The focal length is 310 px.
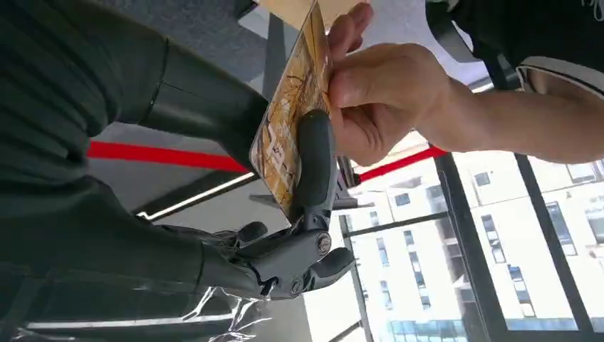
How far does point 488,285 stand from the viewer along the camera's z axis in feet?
8.874

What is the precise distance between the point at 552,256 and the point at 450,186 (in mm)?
939

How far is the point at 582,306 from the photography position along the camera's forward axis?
7.590 feet

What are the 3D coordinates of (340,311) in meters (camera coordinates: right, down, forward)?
(0.403, 1.451, 3.235)

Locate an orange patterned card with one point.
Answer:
[291, 136]

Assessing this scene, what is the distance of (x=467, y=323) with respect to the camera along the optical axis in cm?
293.2

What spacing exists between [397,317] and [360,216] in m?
1.160

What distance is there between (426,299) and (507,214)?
1176 millimetres

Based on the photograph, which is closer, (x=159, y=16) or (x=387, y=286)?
(x=159, y=16)

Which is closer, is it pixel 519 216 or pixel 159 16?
pixel 159 16

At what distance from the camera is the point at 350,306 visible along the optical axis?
337.5 centimetres

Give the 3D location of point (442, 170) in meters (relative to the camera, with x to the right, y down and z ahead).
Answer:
(1.368, -0.026, 2.999)

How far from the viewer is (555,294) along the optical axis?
245.6cm

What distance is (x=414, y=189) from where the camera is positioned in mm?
3424

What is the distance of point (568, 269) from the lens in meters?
2.378

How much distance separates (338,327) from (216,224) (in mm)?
1803

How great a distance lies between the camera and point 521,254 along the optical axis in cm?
262.5
